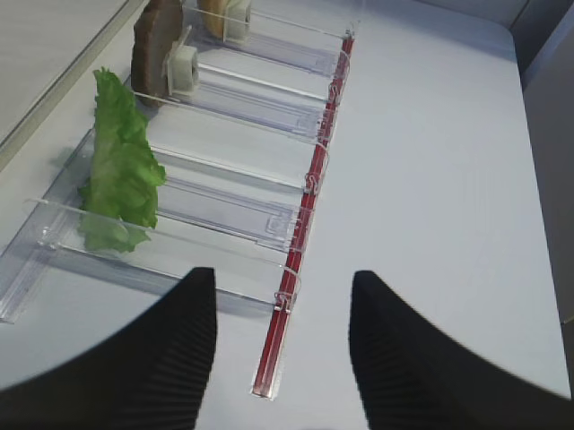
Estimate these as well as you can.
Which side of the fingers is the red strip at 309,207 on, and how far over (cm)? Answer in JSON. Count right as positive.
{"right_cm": 1.8}

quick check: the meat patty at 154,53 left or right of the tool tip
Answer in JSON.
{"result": "left"}

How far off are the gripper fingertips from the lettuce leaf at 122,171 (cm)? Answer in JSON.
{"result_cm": 17.8}

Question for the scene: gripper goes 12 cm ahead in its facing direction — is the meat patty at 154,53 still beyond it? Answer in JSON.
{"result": true}

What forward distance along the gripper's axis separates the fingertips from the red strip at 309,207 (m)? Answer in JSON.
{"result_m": 0.220}

